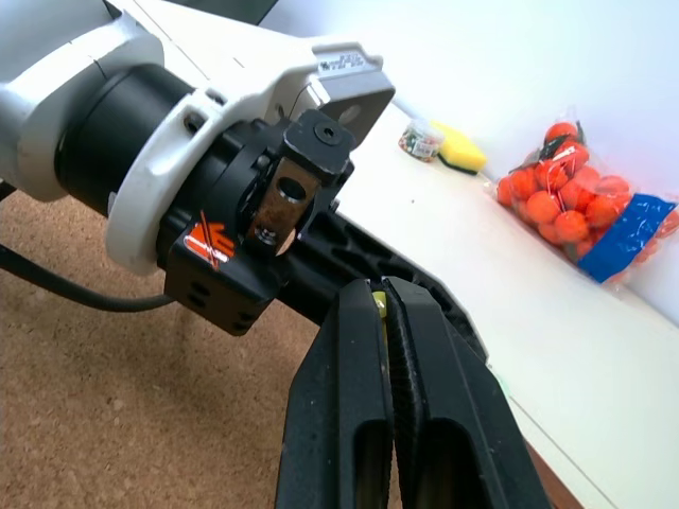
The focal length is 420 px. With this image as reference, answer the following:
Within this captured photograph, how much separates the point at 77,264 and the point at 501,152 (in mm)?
629

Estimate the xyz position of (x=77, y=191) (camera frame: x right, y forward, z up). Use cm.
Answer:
(-7.7, 12.6, 1.9)

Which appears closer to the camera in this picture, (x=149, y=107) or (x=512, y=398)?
(x=149, y=107)

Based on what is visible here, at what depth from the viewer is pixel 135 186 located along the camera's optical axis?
10.5cm

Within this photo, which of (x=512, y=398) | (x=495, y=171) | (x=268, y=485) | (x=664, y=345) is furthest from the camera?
(x=495, y=171)

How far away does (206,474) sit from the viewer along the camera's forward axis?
6.17 inches

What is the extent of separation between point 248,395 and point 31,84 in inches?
5.62

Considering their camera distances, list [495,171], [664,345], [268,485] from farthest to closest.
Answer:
[495,171]
[664,345]
[268,485]

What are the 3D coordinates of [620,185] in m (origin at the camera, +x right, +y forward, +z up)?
(0.352, 0.504, 0.084)

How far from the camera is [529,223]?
0.570m

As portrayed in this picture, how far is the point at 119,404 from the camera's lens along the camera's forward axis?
16.2 cm

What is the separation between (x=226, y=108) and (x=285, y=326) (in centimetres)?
14.1

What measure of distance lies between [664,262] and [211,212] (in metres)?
0.620

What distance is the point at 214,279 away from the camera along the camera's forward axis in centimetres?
10.8

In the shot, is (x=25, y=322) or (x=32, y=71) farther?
(x=25, y=322)

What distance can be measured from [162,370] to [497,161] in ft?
2.058

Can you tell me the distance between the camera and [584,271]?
0.537 metres

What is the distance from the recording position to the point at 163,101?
0.117m

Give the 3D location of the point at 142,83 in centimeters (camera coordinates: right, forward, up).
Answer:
(-5.4, 11.7, 4.8)

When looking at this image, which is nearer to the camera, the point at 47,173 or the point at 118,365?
the point at 47,173

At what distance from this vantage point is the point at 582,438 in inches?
11.22

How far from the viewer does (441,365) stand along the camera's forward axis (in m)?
0.065

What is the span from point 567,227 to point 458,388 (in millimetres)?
533
